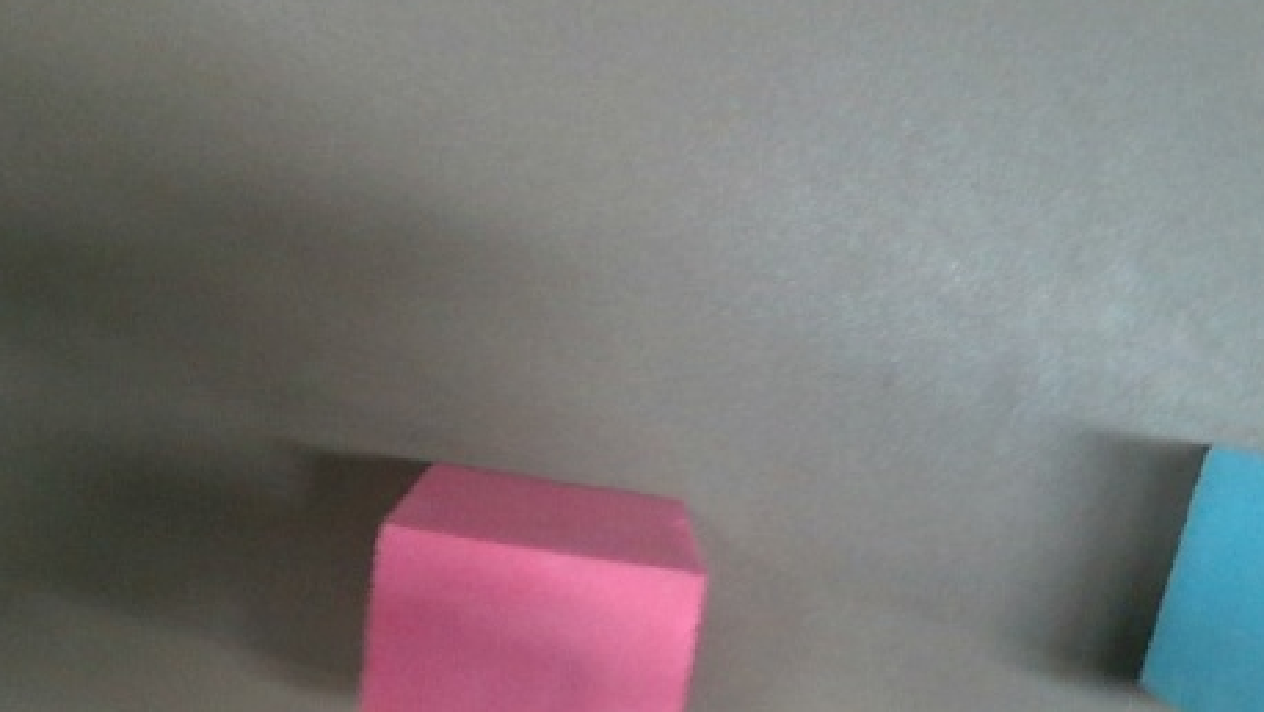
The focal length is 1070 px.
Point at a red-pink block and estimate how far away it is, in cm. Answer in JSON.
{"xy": [528, 666], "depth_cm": 19.8}
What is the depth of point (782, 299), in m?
0.24
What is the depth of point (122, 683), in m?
0.26
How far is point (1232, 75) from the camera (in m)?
0.23
